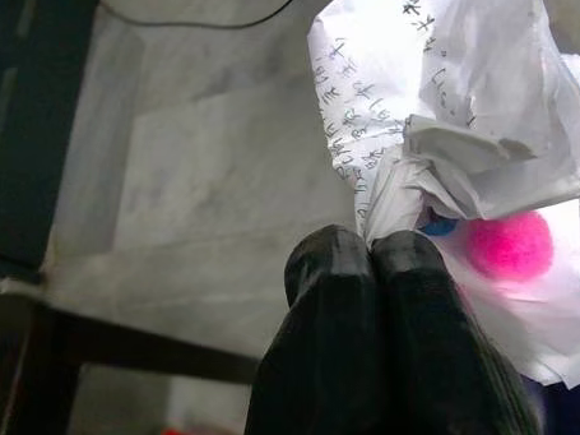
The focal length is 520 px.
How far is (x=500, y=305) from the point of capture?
11.4 cm

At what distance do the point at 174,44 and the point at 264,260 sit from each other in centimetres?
51.1

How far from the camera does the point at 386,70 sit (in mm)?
135

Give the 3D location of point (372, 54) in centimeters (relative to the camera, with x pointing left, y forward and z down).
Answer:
(-2.2, 13.6, -4.3)

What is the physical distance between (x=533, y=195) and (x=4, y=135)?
1.017 meters

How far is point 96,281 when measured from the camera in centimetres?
92.6

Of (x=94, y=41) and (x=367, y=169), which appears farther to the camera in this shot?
(x=94, y=41)

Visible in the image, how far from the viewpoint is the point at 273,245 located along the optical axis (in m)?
0.814

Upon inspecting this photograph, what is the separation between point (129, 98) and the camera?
1.043m

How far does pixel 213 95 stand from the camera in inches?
37.72

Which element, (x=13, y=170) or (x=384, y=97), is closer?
(x=384, y=97)

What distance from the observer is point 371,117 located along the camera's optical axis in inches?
5.25

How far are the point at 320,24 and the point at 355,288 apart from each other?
9.3 centimetres

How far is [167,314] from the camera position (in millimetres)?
848

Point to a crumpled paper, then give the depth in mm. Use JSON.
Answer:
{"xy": [451, 142], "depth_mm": 112}

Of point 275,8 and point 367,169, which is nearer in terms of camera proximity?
point 367,169

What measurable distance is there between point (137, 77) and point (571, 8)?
78.9 centimetres

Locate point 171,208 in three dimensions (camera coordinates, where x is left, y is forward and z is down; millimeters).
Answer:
(205, 911, -14)
